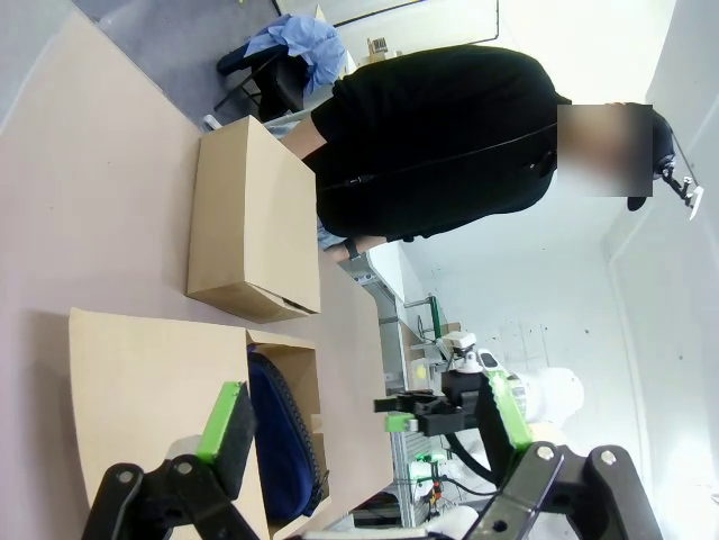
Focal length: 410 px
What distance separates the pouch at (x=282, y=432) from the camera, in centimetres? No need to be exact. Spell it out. Forty-three centimetres
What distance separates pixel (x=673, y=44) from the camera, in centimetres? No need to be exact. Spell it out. One hundred ninety-five centimetres
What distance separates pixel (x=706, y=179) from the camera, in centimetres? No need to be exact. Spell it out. One hundred ninety-seven centimetres
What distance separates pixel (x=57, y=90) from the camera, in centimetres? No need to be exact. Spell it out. Twenty-nine centimetres
